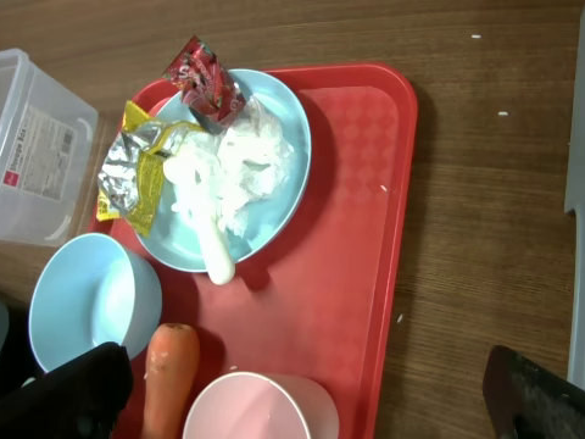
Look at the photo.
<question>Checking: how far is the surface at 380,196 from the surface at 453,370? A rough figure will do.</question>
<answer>13 centimeters</answer>
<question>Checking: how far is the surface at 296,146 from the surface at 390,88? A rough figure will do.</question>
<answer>9 centimeters</answer>
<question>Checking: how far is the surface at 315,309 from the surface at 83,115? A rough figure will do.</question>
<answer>33 centimeters</answer>
